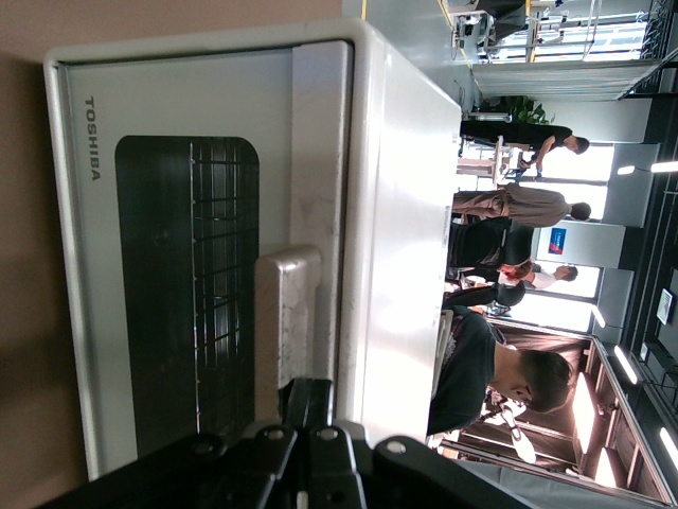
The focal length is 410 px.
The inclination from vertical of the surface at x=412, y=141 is 89 degrees.
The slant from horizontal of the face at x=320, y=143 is 87 degrees.
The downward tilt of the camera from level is 23 degrees.
